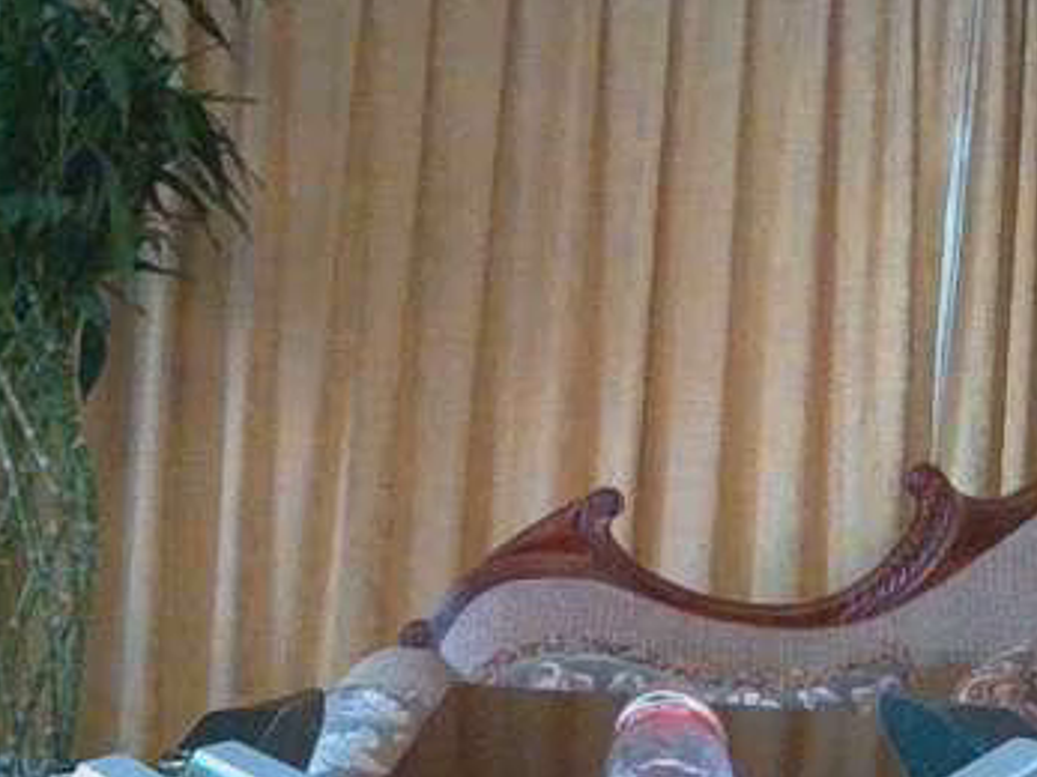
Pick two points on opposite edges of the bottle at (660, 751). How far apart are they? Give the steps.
Actual size ≈ 5.9 cm
Edge pixels: (611, 751), (727, 751)
Size in pixels = 727 - 611 = 116 px
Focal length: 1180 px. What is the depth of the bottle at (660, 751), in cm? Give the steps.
Distance from the camera = focal length · actual size / size in pixels = 1180 · 5.9 / 116 = 60.0 cm
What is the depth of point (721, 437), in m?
2.58
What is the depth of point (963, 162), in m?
2.54
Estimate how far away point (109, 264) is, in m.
1.99
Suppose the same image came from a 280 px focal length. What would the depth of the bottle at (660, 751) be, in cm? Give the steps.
Distance from the camera = focal length · actual size / size in pixels = 280 · 5.9 / 116 = 14.2 cm
